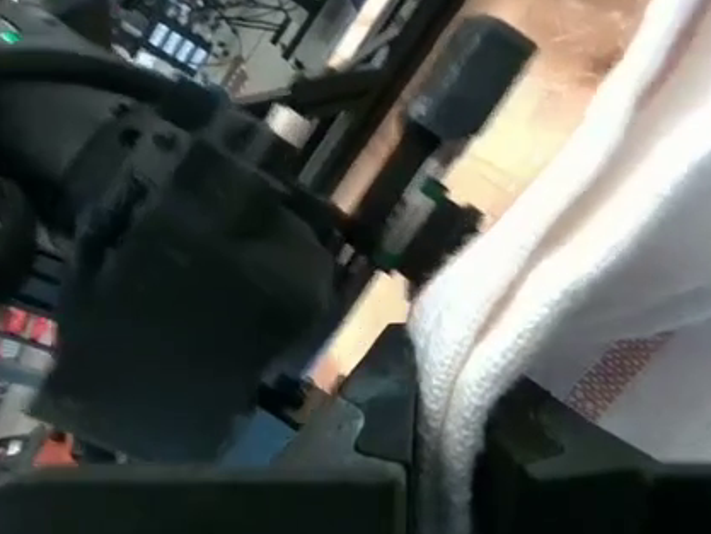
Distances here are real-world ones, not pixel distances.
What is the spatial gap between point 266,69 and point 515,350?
3.215m

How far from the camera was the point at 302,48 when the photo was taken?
9.716 feet

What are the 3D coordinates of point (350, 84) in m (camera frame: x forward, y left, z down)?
(0.362, 0.003, -0.120)

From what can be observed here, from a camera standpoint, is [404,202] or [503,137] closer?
[404,202]

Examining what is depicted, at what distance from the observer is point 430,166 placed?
0.484 ft

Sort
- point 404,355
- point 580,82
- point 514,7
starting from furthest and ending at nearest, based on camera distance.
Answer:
point 514,7
point 580,82
point 404,355

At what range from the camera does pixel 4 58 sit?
126 mm

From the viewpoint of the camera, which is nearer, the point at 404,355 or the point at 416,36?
the point at 404,355

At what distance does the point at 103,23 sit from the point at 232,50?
10.294ft

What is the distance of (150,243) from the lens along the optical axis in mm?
90

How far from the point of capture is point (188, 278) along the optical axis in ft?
0.303

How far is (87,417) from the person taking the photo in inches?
3.80

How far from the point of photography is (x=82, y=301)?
0.299 feet

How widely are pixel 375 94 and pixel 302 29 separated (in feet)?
9.436

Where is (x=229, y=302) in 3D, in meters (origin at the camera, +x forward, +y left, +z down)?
(0.095, 0.021, 0.006)

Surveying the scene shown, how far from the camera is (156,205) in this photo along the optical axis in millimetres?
88

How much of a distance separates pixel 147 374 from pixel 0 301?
0.047m

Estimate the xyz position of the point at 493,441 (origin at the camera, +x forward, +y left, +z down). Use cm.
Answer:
(6.9, -1.7, 2.2)

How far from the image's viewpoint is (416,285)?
14.7cm

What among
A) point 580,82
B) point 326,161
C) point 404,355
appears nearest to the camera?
point 404,355

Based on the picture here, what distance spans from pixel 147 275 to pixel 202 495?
6.3 centimetres

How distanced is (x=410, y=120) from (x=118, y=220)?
78mm

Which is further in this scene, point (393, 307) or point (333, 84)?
point (333, 84)
